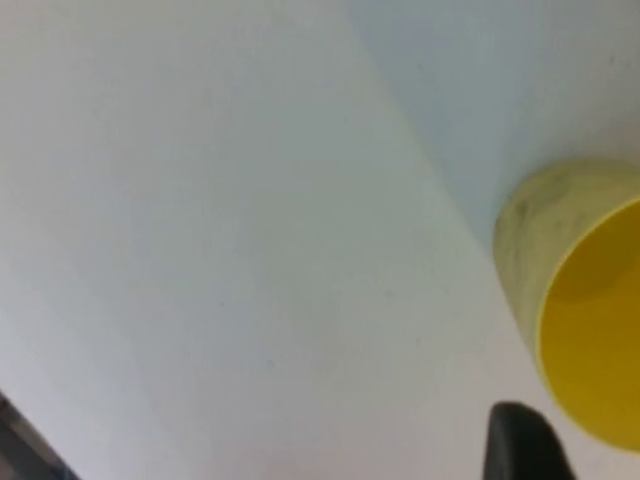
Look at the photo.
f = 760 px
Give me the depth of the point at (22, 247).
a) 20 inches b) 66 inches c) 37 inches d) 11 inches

d) 11 inches

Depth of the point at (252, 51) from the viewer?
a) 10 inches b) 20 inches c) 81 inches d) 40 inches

a) 10 inches

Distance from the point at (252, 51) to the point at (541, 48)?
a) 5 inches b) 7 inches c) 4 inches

c) 4 inches

